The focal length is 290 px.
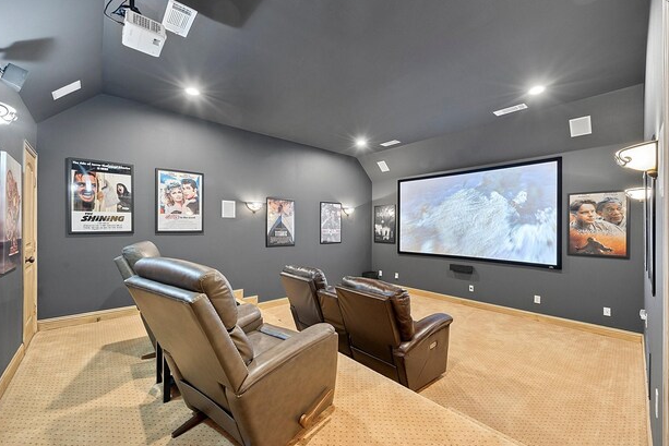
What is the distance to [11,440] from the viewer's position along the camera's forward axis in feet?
5.47

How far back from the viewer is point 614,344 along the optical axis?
11.6 feet

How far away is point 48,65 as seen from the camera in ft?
8.02

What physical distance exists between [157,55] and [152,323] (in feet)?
7.75

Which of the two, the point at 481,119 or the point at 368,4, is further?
the point at 481,119

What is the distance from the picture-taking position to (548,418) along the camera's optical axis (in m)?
2.21

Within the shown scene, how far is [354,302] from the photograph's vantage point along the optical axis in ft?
8.00

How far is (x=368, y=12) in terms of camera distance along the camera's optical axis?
2145 millimetres

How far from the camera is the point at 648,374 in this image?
90.2 inches

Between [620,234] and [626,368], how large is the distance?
67.4 inches

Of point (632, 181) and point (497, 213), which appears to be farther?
point (497, 213)

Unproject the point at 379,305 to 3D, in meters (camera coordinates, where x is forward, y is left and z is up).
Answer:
(2.25, -0.35, -0.65)

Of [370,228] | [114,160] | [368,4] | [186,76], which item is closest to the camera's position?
[368,4]

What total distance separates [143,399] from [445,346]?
8.33ft

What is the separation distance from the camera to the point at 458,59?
9.04ft

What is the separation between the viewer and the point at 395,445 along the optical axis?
62.2 inches

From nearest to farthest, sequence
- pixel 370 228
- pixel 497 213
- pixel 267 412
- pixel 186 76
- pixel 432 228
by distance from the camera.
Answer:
pixel 267 412
pixel 186 76
pixel 497 213
pixel 432 228
pixel 370 228

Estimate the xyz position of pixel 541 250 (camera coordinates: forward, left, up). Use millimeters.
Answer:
(4408, -3219, -424)

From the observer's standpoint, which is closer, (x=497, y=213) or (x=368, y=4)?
(x=368, y=4)

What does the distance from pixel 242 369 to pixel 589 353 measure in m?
4.04

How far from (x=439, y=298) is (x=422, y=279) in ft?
1.69

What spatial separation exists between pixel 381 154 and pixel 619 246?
411cm

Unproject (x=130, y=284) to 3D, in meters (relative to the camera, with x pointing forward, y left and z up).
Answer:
(1.51, 1.06, -0.32)
